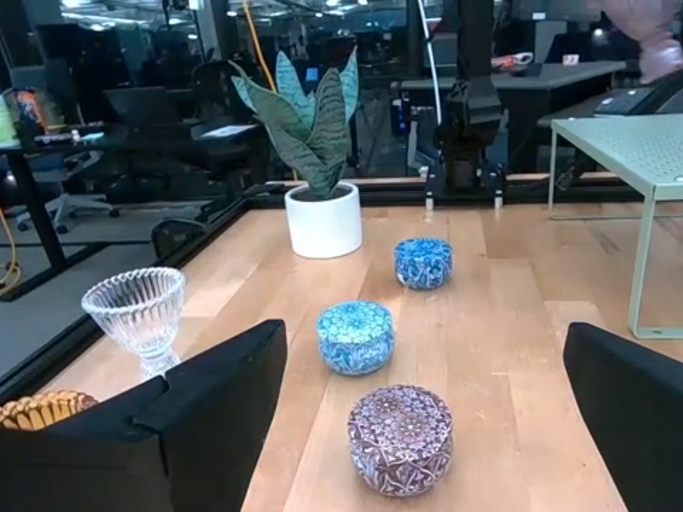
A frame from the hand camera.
> Estimate the camera's range to the point at column 70, row 57.
116.5 in
> From where this photo was taken, how far away is the point at column 36, row 296?
100.8 in
> Checking: how far is the point at column 447, row 219 from my camera right now?
26.7 in
> How far is the point at column 574, row 286 from where the picture was taken?
18.3 in
